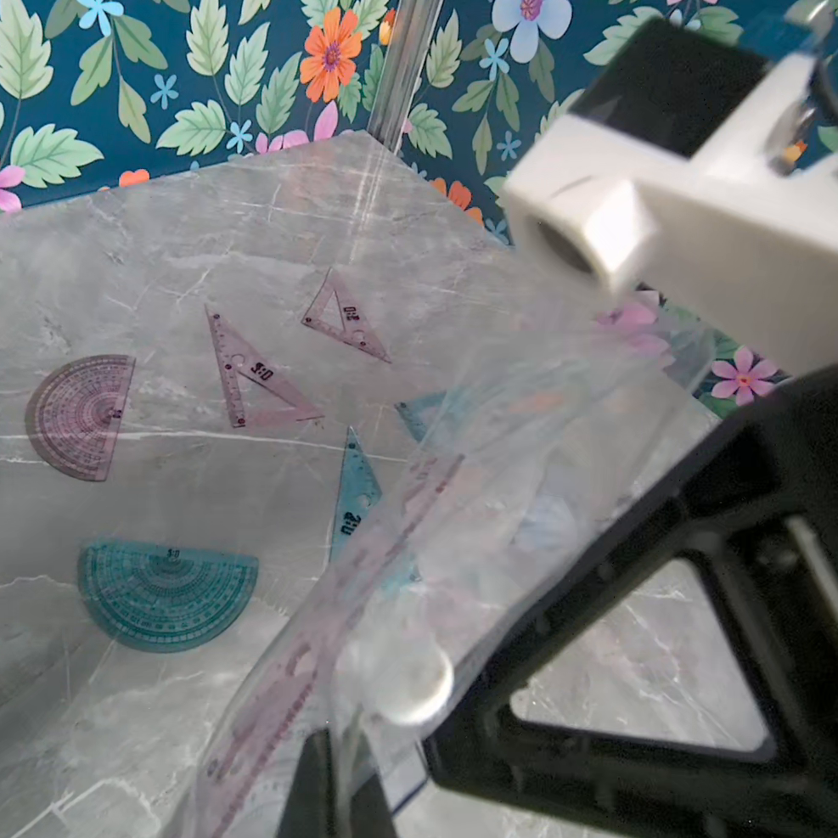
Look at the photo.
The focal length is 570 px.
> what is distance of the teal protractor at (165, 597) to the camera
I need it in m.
Looks like 0.32 m.
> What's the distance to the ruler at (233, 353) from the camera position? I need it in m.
About 0.44 m from the camera.
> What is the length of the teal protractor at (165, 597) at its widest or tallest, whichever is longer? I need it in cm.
I'd put the teal protractor at (165, 597) at 9 cm.
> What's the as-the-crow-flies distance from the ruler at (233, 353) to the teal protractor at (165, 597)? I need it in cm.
~19 cm
